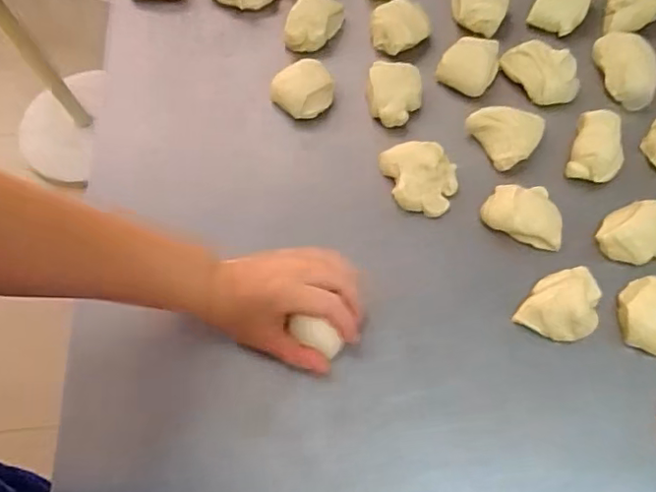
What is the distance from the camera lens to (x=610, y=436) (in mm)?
449

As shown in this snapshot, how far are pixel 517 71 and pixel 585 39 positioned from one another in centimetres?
11.3

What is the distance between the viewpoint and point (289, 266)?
0.482m

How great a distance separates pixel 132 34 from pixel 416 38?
32.2 cm

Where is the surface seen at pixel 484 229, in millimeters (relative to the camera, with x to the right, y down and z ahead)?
(148, -15, 545)

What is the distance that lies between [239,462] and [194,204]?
25.4cm

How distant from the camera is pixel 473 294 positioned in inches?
20.45

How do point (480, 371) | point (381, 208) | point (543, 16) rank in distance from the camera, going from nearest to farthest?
point (480, 371) → point (381, 208) → point (543, 16)

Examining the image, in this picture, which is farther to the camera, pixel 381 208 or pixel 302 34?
pixel 302 34

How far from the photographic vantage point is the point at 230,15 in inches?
27.87

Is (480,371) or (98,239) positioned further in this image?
(480,371)

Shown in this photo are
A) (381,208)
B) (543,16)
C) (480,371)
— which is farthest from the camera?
(543,16)

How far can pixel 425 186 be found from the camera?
21.46 inches

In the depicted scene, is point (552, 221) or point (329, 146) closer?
point (552, 221)

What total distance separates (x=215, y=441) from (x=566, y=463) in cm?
28.5

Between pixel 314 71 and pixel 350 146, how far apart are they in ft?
0.277

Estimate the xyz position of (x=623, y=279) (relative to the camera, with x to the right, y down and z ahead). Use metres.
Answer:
(0.264, 0.030, 0.506)

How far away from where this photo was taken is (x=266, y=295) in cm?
46.7

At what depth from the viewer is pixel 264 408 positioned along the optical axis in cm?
49.1

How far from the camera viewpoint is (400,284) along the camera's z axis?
53.4 centimetres

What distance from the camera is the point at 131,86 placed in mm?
665

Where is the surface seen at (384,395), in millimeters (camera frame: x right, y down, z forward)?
(47, 125, 483)

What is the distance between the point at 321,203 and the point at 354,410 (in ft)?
0.680
